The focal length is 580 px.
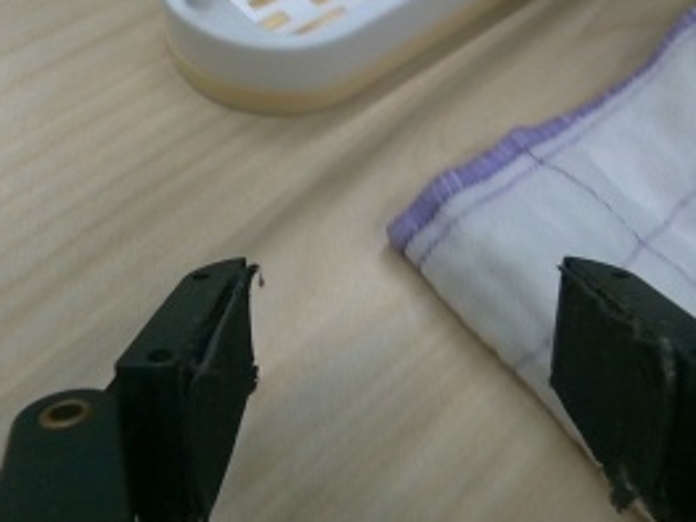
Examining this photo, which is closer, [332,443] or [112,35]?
[332,443]

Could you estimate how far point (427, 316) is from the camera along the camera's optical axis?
137 mm

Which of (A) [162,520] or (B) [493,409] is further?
(B) [493,409]

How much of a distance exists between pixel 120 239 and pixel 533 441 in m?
0.107

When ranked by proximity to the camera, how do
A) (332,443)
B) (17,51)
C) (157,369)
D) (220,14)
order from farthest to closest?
(17,51) → (220,14) → (332,443) → (157,369)

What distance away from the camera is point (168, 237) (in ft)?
0.467

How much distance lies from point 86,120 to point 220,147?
0.125 feet

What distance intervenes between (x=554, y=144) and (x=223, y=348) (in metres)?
0.115

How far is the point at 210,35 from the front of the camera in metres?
0.143

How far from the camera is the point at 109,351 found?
0.128 m

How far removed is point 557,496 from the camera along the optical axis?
11.9cm

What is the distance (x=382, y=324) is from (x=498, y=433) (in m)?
0.035

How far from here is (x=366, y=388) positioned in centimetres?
12.8

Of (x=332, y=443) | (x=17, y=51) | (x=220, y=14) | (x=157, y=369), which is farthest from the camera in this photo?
(x=17, y=51)

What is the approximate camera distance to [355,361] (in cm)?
13.0

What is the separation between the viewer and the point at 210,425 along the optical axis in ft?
0.256

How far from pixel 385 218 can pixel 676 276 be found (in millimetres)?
74

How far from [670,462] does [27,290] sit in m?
0.131

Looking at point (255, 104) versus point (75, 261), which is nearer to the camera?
point (75, 261)

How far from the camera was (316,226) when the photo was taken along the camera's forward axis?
5.77 inches

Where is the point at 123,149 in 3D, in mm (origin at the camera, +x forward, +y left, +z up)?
(154, 60, 30)

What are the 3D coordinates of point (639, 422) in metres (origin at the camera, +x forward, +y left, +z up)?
(0.074, -0.038, -0.021)

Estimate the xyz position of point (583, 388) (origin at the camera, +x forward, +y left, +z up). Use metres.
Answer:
(0.088, -0.037, -0.020)
